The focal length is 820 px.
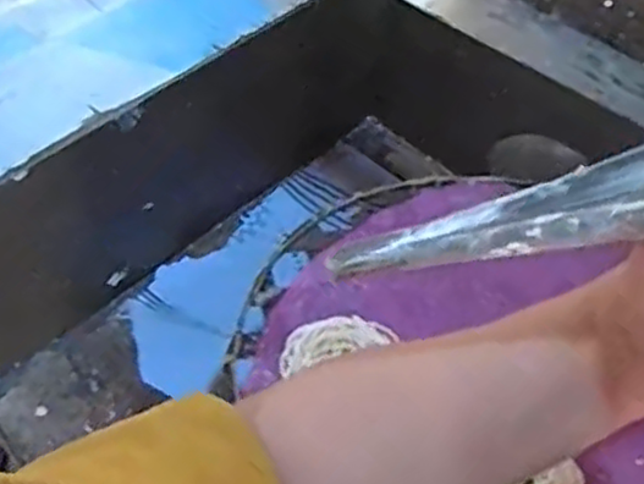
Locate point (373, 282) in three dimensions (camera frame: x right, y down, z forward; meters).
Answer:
(0.034, 0.027, 0.597)

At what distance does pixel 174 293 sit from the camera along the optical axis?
823 millimetres

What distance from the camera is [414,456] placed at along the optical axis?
1.203 ft

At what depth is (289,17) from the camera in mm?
736

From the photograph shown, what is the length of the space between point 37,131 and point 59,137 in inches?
0.75

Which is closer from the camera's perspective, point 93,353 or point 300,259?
point 300,259

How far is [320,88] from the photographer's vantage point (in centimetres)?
85.7

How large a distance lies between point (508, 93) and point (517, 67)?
0.031 m

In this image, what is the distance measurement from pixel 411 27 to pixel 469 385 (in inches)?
25.19

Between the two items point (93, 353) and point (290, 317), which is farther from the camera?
point (93, 353)

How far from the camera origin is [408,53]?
943mm

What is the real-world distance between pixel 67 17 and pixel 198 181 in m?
0.205

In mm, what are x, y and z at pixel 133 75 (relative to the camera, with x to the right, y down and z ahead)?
(-158, -140, 664)

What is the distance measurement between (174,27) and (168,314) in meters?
0.284

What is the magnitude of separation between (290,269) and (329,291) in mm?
32

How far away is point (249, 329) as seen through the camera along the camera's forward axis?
22.37 inches

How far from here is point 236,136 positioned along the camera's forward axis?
2.624ft

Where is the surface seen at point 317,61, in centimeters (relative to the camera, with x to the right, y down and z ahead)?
(-0.5, -18.2, 81.7)

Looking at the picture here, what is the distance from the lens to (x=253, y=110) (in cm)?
79.2

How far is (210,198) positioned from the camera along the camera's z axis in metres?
0.836
